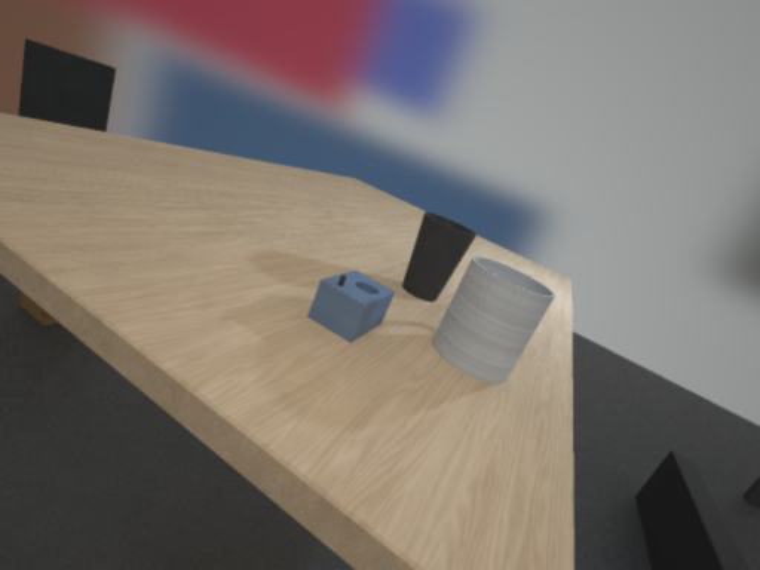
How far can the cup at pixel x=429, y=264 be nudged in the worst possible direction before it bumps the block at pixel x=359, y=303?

approx. 5in

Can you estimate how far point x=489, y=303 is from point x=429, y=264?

approx. 7in

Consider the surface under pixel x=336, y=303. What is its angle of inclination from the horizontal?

approx. 90 degrees

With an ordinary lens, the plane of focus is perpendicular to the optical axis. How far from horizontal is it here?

approx. 72 degrees

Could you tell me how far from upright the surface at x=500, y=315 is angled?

approx. 0 degrees

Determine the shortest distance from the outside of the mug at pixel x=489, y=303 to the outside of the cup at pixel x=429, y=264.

approx. 2in

